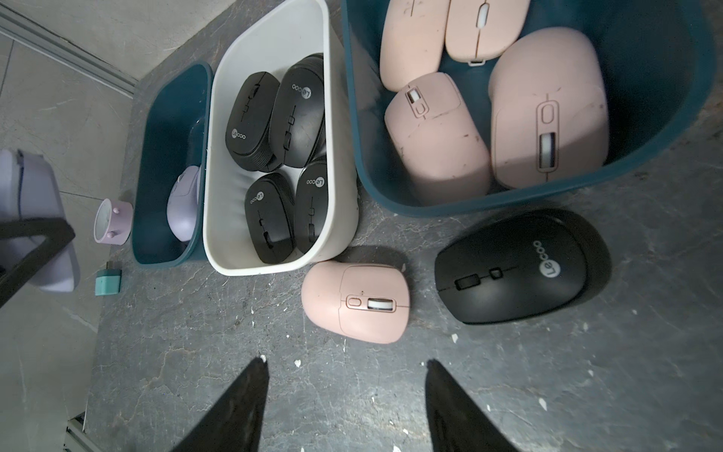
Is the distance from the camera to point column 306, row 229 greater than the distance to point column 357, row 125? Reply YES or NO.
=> YES
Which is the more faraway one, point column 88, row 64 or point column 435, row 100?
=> Point column 88, row 64 is deeper.
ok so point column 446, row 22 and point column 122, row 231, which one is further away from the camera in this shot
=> point column 122, row 231
